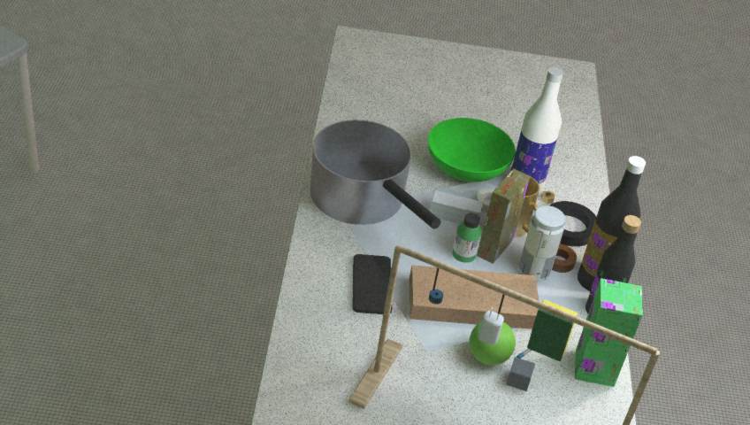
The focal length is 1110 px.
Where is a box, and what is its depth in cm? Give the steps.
Location: (503, 215)
Opposite edges: (490, 262), (515, 169)
Apparent span = √((515 - 490)² + (262 - 169)²) = 96 px
Physical span ≈ 19.2 cm
Distance = focal length · physical span / apparent span = 1110 · 19.2 / 96 = 222.0 cm
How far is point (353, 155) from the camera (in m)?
2.359
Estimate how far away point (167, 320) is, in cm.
302.4
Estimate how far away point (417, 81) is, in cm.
264.0
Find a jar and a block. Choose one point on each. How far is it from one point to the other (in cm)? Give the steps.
Jar: pixel (542, 243), depth ≈ 209.5 cm
Block: pixel (454, 206), depth ≈ 224.6 cm
Difference in the image plane ≈ 17.1 cm
Depth difference = 224.6 - 209.5 = 15.1 cm
Straight-line distance = √(difference in the image plane² + depth difference²) = √(17.1² + 15.1²) = 22.8 cm
